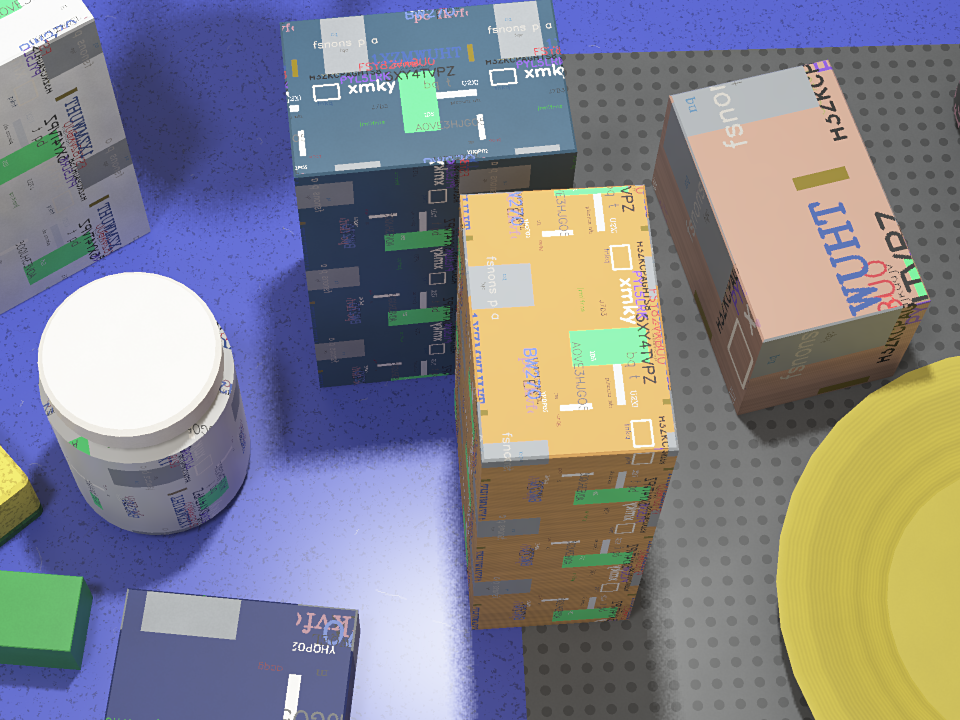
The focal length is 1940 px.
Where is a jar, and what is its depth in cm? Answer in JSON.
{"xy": [145, 402], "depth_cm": 69.7}
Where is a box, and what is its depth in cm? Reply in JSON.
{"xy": [559, 403], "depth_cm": 61.9}
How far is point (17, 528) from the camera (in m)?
0.78
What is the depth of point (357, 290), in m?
0.74
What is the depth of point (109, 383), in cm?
70.0
